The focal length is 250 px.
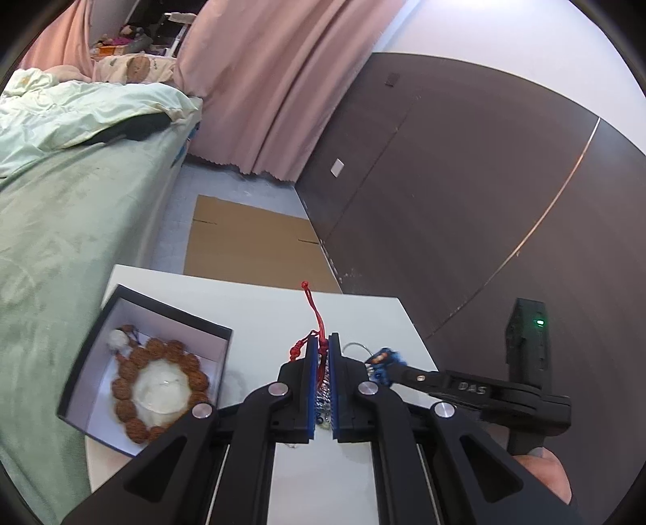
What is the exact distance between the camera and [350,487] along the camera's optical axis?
17.5cm

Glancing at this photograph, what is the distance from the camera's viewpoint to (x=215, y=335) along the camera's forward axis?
18.2cm

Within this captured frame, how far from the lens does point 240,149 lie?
1391 millimetres

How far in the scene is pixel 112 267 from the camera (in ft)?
0.758

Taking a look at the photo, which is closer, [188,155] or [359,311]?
[359,311]

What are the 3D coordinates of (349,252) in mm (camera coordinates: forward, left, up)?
(1175, -124, 116)

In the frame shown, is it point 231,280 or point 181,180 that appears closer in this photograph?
point 231,280

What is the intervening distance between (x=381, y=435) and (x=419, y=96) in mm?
1247

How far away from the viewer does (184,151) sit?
2.919 feet

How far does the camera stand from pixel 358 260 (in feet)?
3.629

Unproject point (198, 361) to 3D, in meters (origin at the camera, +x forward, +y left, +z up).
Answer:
(0.188, 0.108, -0.074)

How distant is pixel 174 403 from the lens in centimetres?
15.2

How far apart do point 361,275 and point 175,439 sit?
105.0cm

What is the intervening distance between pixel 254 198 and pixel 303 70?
87.1 cm

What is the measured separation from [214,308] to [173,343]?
0.075m

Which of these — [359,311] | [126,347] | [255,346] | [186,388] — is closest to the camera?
[126,347]

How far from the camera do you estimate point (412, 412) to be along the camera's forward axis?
0.073 m

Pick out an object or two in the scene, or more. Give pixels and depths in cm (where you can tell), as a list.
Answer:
- green cover (61, 222)
- red cord bracelet (319, 319)
- brown bead bracelet (125, 384)
- open black box (101, 323)
- pink curtain (263, 81): 108.9 cm
